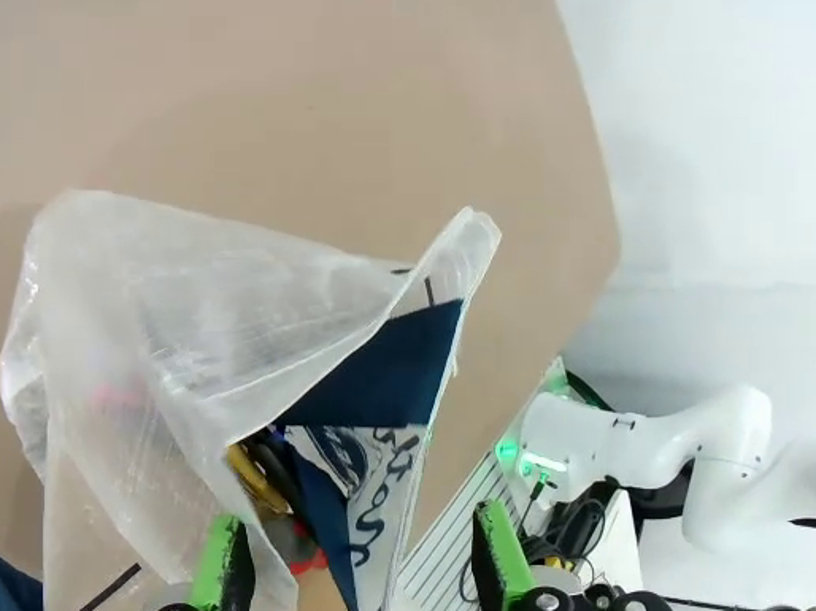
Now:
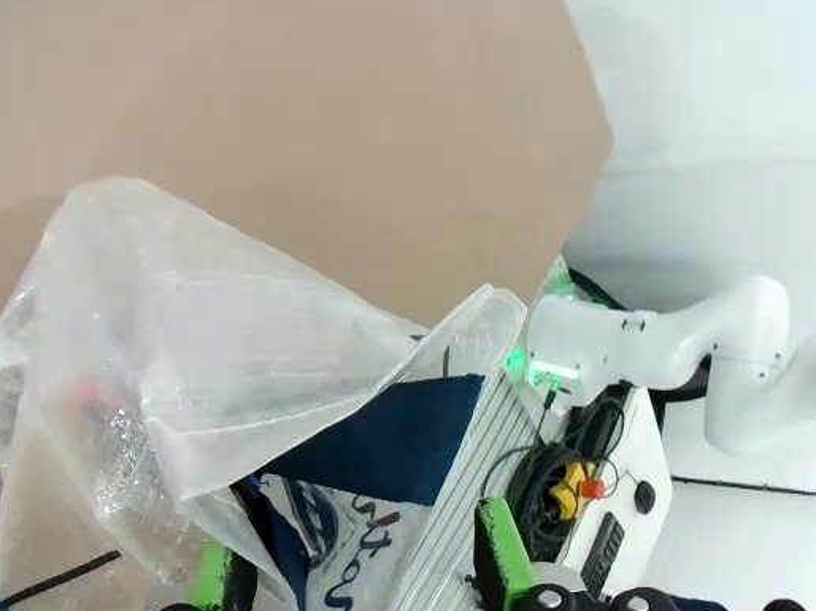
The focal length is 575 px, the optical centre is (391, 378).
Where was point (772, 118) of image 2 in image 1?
[771, 240]
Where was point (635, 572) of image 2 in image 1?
out of view
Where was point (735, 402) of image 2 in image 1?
[716, 499]
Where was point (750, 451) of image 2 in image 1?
[727, 551]
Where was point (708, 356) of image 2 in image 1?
[691, 460]
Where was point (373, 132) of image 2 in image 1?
[414, 203]
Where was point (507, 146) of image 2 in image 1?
[526, 238]
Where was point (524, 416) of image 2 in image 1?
[511, 505]
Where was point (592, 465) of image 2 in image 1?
[570, 563]
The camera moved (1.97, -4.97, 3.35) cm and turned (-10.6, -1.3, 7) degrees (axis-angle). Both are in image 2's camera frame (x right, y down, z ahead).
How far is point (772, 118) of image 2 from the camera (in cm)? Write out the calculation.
Same point in image 1: (771, 240)
Lens distortion: too large to triangulate
Depth ≈ 84.8 cm
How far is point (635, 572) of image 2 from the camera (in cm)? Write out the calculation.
Same point in image 1: out of view, so can't triangulate
Depth ≈ 114.7 cm
